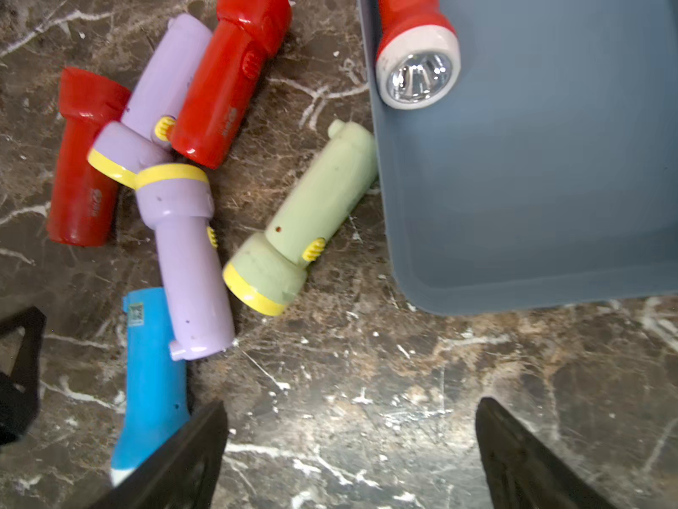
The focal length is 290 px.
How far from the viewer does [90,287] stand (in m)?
0.256

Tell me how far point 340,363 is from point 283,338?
1.78 inches

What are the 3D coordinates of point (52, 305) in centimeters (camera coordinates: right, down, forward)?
(-25.5, 4.2, 26.5)

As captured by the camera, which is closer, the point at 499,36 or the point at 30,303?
the point at 499,36

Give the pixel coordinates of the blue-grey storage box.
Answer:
(561,185)

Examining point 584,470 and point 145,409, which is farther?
point 145,409

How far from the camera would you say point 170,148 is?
0.748 feet

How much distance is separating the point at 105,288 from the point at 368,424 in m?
0.241

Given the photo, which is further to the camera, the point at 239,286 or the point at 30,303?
the point at 30,303

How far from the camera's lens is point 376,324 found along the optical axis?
19.4cm

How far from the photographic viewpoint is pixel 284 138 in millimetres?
218

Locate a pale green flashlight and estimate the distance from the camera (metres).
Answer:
(306, 224), 0.171 metres

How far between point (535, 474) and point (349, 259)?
148 millimetres

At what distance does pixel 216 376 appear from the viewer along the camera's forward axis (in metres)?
0.222

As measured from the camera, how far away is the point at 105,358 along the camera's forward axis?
0.814 ft

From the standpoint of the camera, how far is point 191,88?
0.653 ft

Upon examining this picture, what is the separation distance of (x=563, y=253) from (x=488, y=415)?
0.130 m

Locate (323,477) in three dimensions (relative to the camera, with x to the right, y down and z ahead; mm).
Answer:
(-11, 143, 198)

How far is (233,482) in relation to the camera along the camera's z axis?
214mm
